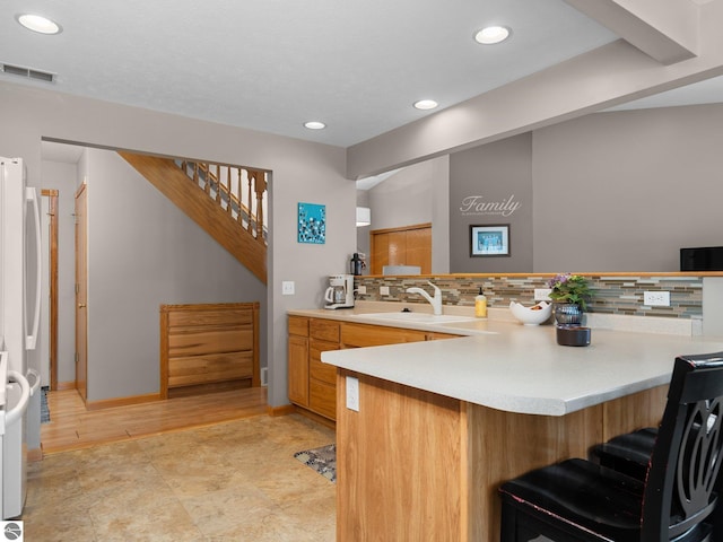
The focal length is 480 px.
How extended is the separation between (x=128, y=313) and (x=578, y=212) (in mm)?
4614

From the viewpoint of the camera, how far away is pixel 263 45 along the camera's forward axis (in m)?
2.57

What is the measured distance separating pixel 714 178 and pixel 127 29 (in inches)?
188

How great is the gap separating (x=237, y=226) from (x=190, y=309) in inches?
37.9

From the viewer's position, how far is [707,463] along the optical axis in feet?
3.73

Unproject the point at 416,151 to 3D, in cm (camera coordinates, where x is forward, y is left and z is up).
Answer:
(383, -44, 96)

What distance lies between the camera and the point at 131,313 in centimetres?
452

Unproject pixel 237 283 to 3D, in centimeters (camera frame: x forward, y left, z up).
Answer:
(509, 132, -14)

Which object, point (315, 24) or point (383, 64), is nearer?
point (315, 24)

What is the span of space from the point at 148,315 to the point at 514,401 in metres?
4.27

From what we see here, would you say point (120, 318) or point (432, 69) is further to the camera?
point (120, 318)

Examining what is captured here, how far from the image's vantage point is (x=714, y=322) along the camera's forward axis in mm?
2234

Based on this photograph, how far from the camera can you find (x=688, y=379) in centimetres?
99

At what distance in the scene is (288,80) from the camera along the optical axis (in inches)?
119

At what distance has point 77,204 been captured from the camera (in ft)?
16.8

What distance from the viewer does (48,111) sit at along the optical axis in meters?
3.17

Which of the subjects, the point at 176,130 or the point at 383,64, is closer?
the point at 383,64

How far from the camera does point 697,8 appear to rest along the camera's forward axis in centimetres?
217

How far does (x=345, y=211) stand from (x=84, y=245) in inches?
98.1

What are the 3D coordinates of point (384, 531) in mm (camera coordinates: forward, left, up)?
(1504, -73, -823)

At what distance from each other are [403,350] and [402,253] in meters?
5.68

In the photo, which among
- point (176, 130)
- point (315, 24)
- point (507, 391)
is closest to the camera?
point (507, 391)

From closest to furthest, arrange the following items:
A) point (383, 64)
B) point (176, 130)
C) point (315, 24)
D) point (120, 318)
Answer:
point (315, 24), point (383, 64), point (176, 130), point (120, 318)
